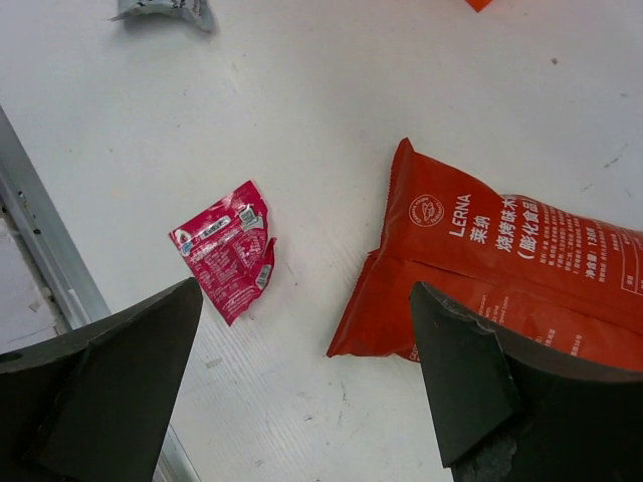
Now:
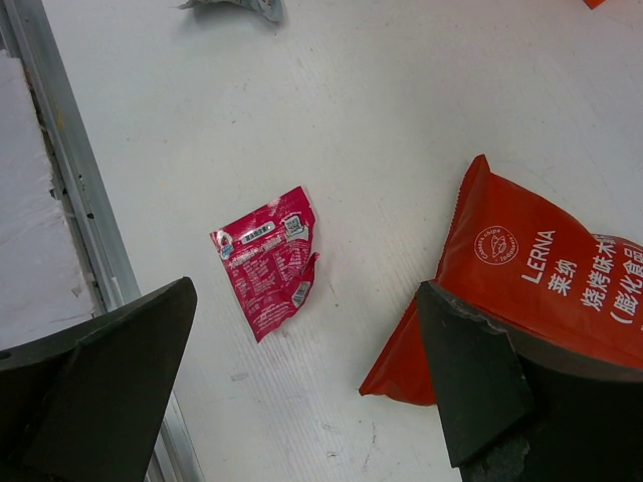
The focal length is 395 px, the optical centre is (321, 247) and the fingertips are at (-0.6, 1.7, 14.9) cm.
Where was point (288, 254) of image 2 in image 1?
[247, 242]
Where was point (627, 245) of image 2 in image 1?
[524, 199]
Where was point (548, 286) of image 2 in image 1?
[470, 238]
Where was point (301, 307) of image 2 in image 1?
[265, 289]
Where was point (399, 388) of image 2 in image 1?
[361, 344]
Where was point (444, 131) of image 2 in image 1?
[371, 120]
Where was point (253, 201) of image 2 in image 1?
[207, 198]
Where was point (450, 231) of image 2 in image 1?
[387, 205]
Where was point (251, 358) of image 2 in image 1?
[223, 344]
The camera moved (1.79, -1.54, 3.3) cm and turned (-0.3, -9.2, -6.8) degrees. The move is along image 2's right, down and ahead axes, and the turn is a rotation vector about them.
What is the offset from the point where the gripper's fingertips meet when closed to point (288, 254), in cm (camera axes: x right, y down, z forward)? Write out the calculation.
Match in image 1: (247, 242)
Lens distortion: small
Corrected for the turn = (247, 242) rotated by (0.3, 9.2, 6.8) degrees = (312, 235)
Shift in x = 312 − 288 = 24 px
Pixels from centre = 312 − 321 = -9 px
Depth = (focal length × move right − pixels from centre × move ahead) / shift = (395 × 1.79 − (-9) × 3.3) / 24 = (707.05 − (-29.7)) / 24 = 736.75 / 24 = 30.7 cm
Right of the camera = (x − centre x) × depth / focal length = (288 − 321) × 30.7 / 395 = -2.6 cm
Down from the camera = (y − centre y) × depth / focal length = (254 − 247) × 30.7 / 395 = 0.5 cm
Offset = (right, down, depth) − fingertips = (-2.6, 0.5, 30.7) − (-0.6, 1.7, 14.9) = (-2.0, -1.2, 15.8) cm
If I closed now, would that point be between the fingertips? no
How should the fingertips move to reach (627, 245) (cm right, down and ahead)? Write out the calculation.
Match in image 1: (524, 199)
Lens distortion: small
Corrected for the turn = (524, 199) rotated by (0.3, 9.2, 6.8) degrees = (617, 223)
Shift in y = 223 − 245 = -22 px
Pixels from centre = 223 − 247 = -24 px
Depth = (focal length × move down − pixels from centre × move ahead) / shift = (395 × (-1.54) − (-24) × 3.3) / (-22) = (-608.3 − (-79.2)) / (-22) = -529.1 / (-22) = 24.1 cm
Right of the camera ≈ 19.0 cm
Down from the camera ≈ -0.1 cm
Offset = (right, down, depth) − fingertips = (19.0, -0.1, 24.1) − (-0.6, 1.7, 14.9) = (19.6, -1.8, 9.2) cm
If I closed now, would that point be between the fingertips? no
